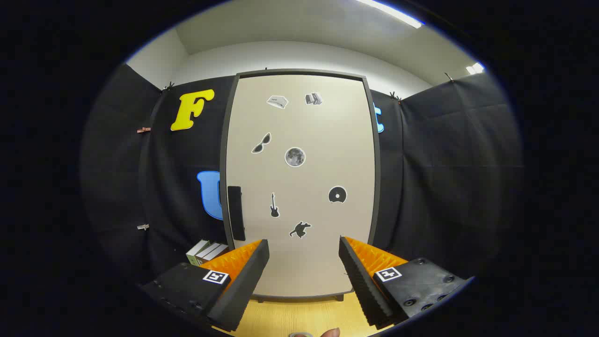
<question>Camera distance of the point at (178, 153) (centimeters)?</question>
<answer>Its depth is about 67.1 centimeters.</answer>
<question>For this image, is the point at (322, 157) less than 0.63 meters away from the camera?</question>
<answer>Yep</answer>
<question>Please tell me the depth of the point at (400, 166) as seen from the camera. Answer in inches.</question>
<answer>It's about 39.3 inches away.</answer>
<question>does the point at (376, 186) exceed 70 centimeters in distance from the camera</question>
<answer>Nope</answer>
